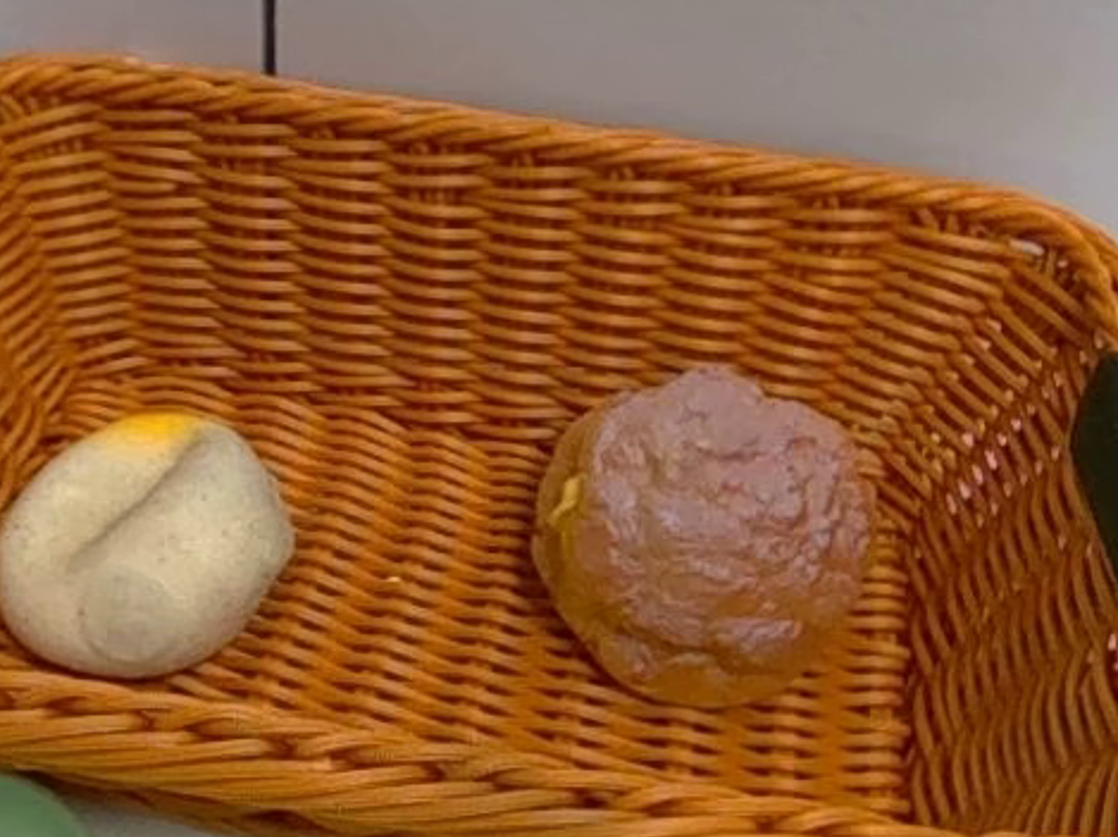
<question>Is the cream bun too wide for the fingers, given they open to 3 centimeters?</question>
<answer>Yes</answer>
<question>To place the orange basket at column 482, row 821 at the cream bun, which direction across the image would it travel, left or right?</question>
<answer>Left</answer>
<question>Which way, left or right, should the cream bun be dragged across the image to reach the pink puff?</question>
<answer>Right</answer>
<question>Is the measured width of the pink puff below 3.3 centimeters?</question>
<answer>No</answer>
<question>From the pink puff, which vertical direction in the image leads to the orange basket at column 482, row 821? Say up or down.</question>
<answer>Down</answer>
<question>Direction in the image for moving the cream bun to the orange basket at column 482, row 821? Answer up or down.</question>
<answer>Down</answer>
